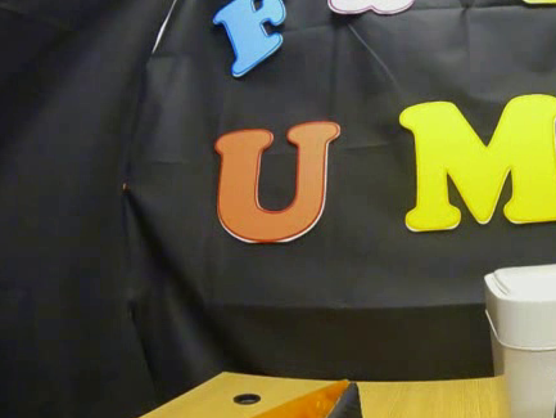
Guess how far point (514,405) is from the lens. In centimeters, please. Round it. 25
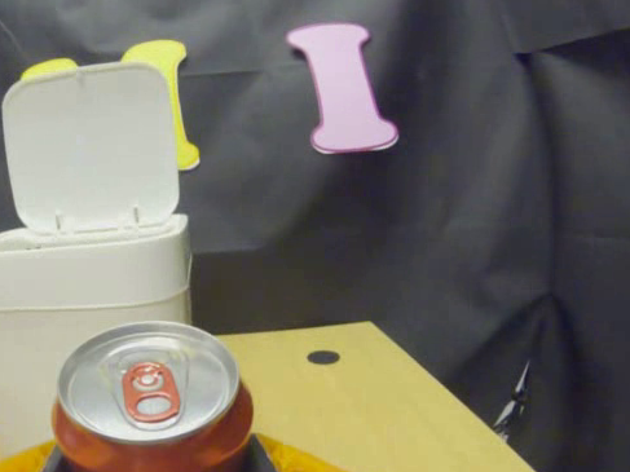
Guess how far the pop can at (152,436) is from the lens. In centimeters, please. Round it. 9
